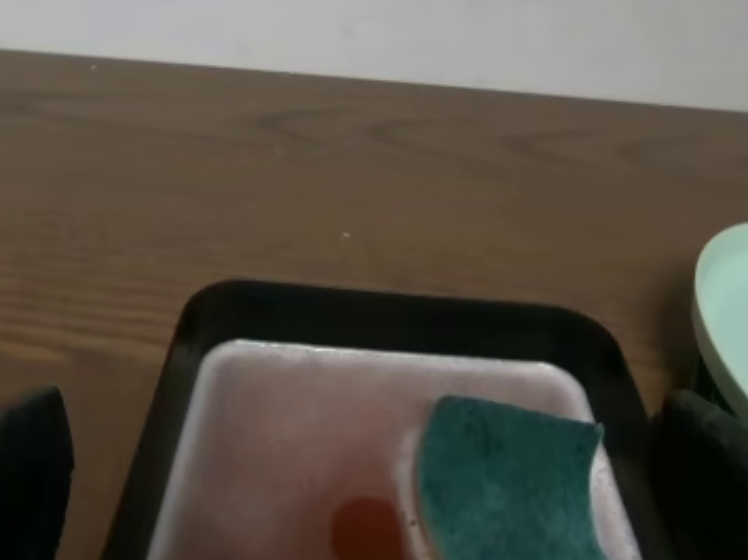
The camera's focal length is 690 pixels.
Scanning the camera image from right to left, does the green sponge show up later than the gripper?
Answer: no
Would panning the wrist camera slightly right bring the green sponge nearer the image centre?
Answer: yes
